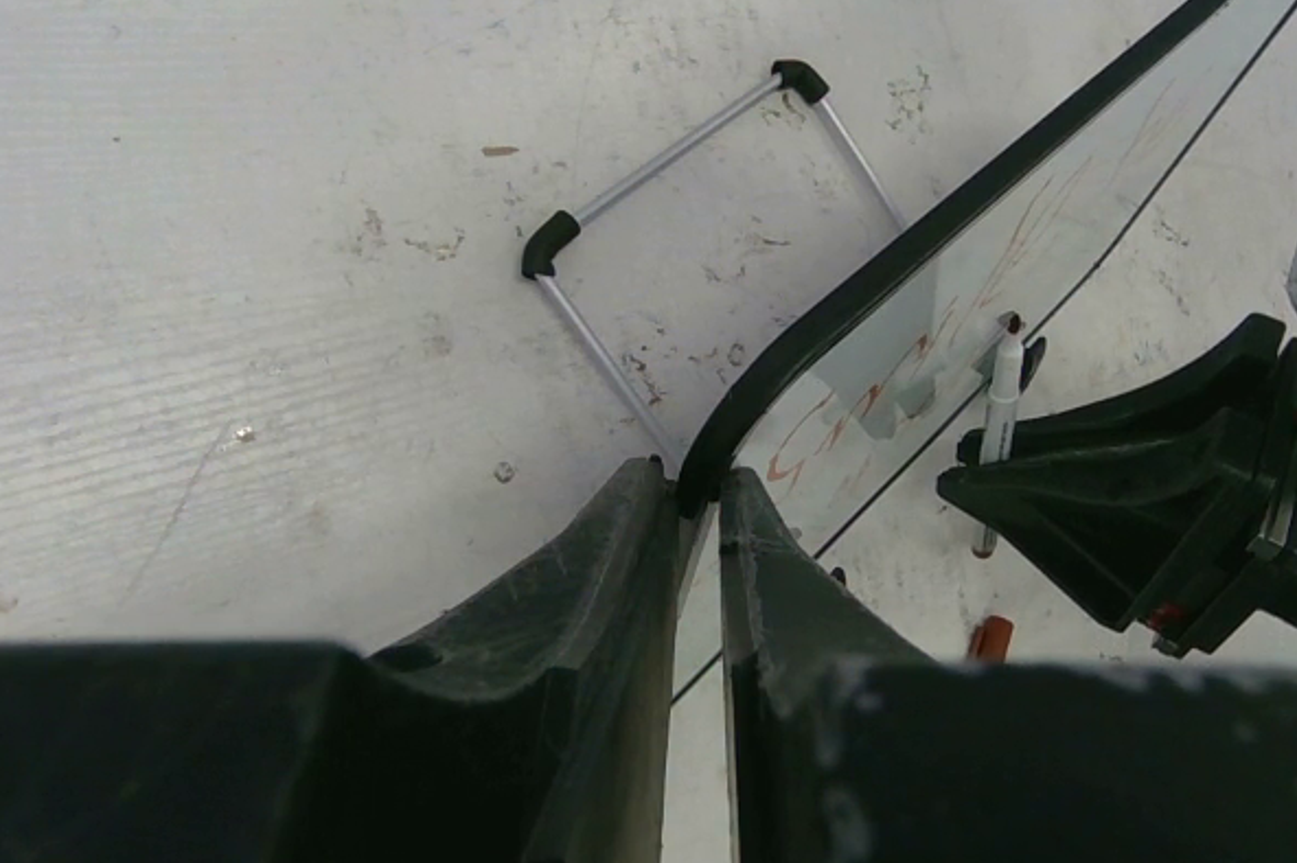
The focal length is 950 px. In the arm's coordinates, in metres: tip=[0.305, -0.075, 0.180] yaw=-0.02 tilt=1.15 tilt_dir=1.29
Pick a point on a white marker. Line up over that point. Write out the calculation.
White marker: at (1000, 395)
Where the gripper would land: (435, 520)
Error right in the image ~ 0.184 m
Error up in the image ~ 0.049 m
Image right, in the arm's axes = (cos(yaw), sin(yaw)) = (cos(-0.02), sin(-0.02)) = (1.000, -0.020)
Image up, in the arm's axes = (-sin(yaw), cos(yaw)) = (0.020, 1.000)
Move = error right * image right + error up * image up = 0.184 * (1.000, -0.020) + 0.049 * (0.020, 1.000) = (0.185, 0.045) m
New position = tip + move = (0.305, -0.075) + (0.185, 0.045) = (0.490, -0.030) m
Distance to move = sqrt(0.185**2 + 0.045**2) = 0.190 m
Already lined up (within 0.02 m)? 0.190 >= 0.02, so no
